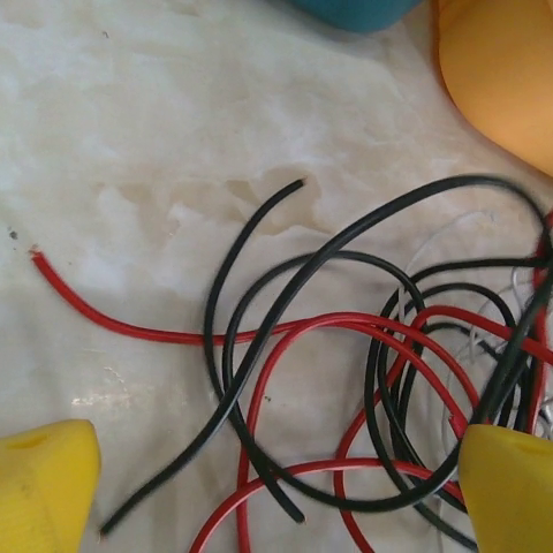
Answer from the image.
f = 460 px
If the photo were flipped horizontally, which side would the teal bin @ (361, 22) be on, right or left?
Left.
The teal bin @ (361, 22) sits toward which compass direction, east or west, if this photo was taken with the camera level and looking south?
West.
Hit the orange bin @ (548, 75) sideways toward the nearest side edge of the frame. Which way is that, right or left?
Right.
